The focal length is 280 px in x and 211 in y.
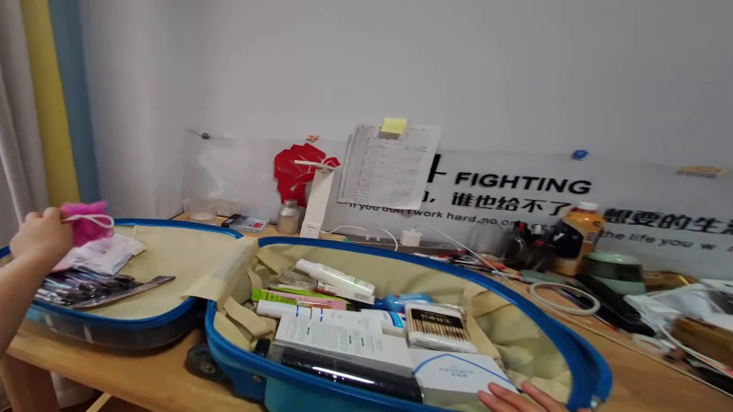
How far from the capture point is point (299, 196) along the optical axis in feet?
2.771

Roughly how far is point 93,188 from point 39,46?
504 millimetres

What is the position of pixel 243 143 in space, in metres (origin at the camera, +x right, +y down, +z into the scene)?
(-0.475, -0.325, 1.020)

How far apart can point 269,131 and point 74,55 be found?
0.839 metres

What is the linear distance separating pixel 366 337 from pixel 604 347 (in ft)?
1.320

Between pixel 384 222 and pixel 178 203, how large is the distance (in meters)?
0.690

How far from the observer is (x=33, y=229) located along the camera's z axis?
0.945 ft

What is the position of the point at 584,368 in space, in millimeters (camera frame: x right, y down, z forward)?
(207, 218, 416)

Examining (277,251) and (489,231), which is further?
(489,231)

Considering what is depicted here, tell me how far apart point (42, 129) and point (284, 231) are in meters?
0.710

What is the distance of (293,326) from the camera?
406mm

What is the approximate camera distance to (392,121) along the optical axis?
2.519 feet

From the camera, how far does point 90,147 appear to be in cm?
59.6

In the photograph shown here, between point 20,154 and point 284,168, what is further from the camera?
point 284,168

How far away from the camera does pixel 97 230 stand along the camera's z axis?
0.388 metres

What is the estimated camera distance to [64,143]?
1.625 ft

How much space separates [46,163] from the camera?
471mm

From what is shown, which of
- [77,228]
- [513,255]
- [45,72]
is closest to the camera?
[77,228]

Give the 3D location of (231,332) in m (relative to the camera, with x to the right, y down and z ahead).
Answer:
(-0.159, 0.201, 0.331)

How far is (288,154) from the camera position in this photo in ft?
2.645

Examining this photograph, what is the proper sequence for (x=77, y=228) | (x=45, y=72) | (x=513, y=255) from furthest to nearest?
(x=513, y=255)
(x=45, y=72)
(x=77, y=228)

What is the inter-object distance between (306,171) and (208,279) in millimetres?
542

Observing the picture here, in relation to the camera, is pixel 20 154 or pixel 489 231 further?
pixel 489 231
